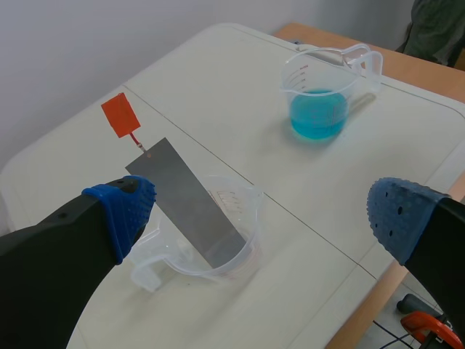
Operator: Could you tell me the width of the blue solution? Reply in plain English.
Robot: In reality, the blue solution is 0.069 m wide.
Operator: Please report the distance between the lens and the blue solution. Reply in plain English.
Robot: The estimated depth of the blue solution from the camera is 0.350 m.
